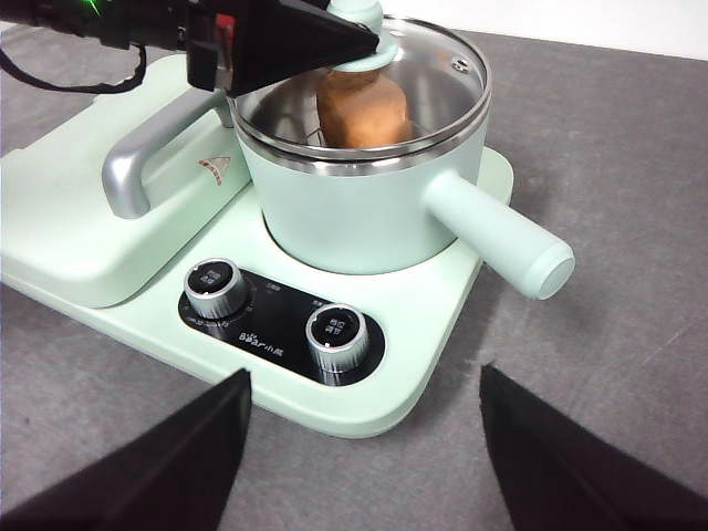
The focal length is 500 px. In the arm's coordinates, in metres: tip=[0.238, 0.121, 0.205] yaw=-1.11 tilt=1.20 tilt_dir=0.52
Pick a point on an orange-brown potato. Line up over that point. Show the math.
Orange-brown potato: pixel (364, 105)
Where the gripper would land: below the image
Error right in the image: about -0.006 m
Error up in the image: about 0.214 m
Image right, in the arm's axes = (cos(yaw), sin(yaw)) = (cos(-1.11), sin(-1.11)) = (0.445, -0.896)
Image up, in the arm's axes = (-sin(yaw), cos(yaw)) = (0.896, 0.445)
Move = error right * image right + error up * image up = -0.006 * (0.445, -0.896) + 0.214 * (0.896, 0.445) = (0.189, 0.101) m
New position = tip + move = (0.238, 0.121) + (0.189, 0.101) = (0.427, 0.222) m
Length of the move = sqrt(0.189^2 + 0.101^2) = 0.214 m
Already lined up (within 0.02 m)? 0.214 >= 0.02, so no
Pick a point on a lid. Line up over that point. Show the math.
Lid: pixel (443, 56)
Where the gripper would land: below the image
Error right in the image: about 0.047 m
Error up in the image: about 0.263 m
Image right, in the arm's axes = (cos(yaw), sin(yaw)) = (cos(-1.11), sin(-1.11)) = (0.445, -0.896)
Image up, in the arm's axes = (-sin(yaw), cos(yaw)) = (0.896, 0.445)
Move = error right * image right + error up * image up = 0.047 * (0.445, -0.896) + 0.263 * (0.896, 0.445) = (0.257, 0.075) m
New position = tip + move = (0.238, 0.121) + (0.257, 0.075) = (0.495, 0.196) m
Length of the move = sqrt(0.257^2 + 0.075^2) = 0.268 m
Already lined up (within 0.02 m)? 0.268 >= 0.02, so no
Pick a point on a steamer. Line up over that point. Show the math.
Steamer: pixel (354, 211)
Where the gripper would land: below the image
Error right in the image: about -0.015 m
Error up in the image: about 0.155 m
Image right, in the arm's axes = (cos(yaw), sin(yaw)) = (cos(-1.11), sin(-1.11)) = (0.445, -0.896)
Image up, in the arm's axes = (-sin(yaw), cos(yaw)) = (0.896, 0.445)
Move = error right * image right + error up * image up = -0.015 * (0.445, -0.896) + 0.155 * (0.896, 0.445) = (0.132, 0.082) m
New position = tip + move = (0.238, 0.121) + (0.132, 0.082) = (0.370, 0.203) m
Length of the move = sqrt(0.132^2 + 0.082^2) = 0.155 m
Already lined up (within 0.02 m)? 0.155 >= 0.02, so no
